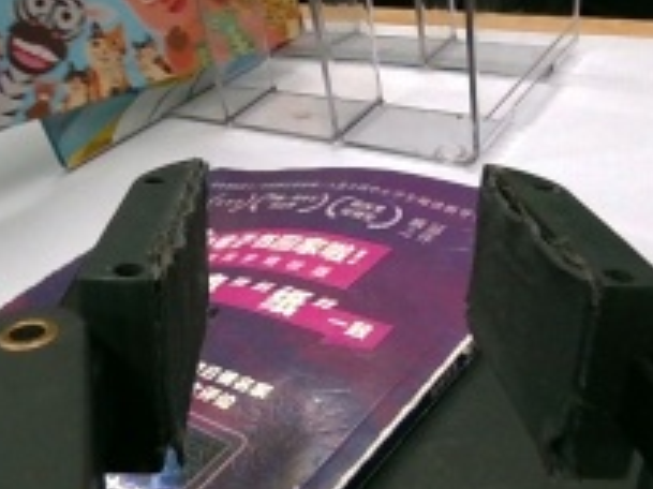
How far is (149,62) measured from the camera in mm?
404

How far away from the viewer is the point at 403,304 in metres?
0.20

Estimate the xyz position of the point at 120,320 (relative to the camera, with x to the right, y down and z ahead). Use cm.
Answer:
(-2.2, 0.8, 7.5)

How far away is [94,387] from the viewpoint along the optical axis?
2.67 inches

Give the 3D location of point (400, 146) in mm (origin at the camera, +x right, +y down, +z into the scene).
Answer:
(37, -51, 358)

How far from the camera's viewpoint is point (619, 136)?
33.8 centimetres

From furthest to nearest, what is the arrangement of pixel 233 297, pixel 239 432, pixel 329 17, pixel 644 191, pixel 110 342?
1. pixel 329 17
2. pixel 644 191
3. pixel 233 297
4. pixel 239 432
5. pixel 110 342

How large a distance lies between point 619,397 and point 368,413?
0.10 m

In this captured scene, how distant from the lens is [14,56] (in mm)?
353

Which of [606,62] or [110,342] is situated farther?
[606,62]

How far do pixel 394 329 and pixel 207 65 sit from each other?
30.0cm

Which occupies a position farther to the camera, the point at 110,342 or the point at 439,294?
the point at 439,294

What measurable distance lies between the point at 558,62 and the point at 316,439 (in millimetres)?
320

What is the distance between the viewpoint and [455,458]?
16.5 centimetres

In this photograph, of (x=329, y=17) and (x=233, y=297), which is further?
(x=329, y=17)

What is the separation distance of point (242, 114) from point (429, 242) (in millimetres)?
234

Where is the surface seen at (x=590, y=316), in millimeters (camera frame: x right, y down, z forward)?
(27, 7, 75)

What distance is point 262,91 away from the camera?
0.44 meters

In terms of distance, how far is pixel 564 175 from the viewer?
1.048 feet

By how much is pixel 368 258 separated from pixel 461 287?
31mm

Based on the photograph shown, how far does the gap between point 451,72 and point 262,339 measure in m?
0.28

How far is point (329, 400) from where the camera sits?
174 millimetres

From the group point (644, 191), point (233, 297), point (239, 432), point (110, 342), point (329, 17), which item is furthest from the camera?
point (329, 17)
